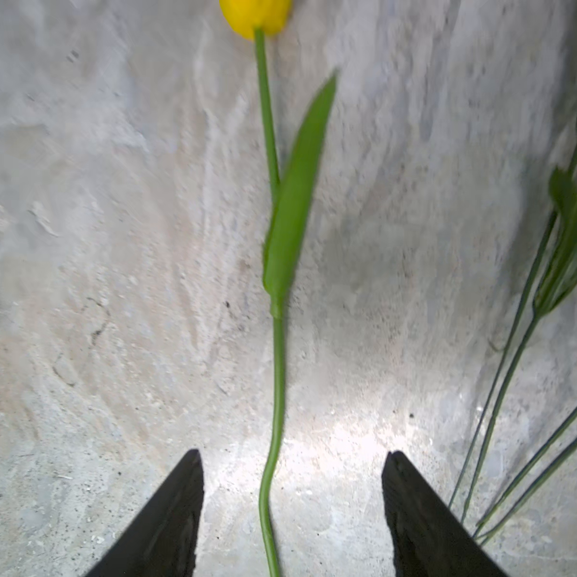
<question>Do we move right or left to line up with the yellow tulip bud?</question>
<answer>Left.</answer>
<question>Find the distance between the yellow tulip bud and the camera.</question>
<answer>15.3 cm.</answer>
<question>Find the gripper-frame vertical offset from the pointing axis to the yellow tulip bud.</question>
<answer>Up by 12.4 cm.</answer>
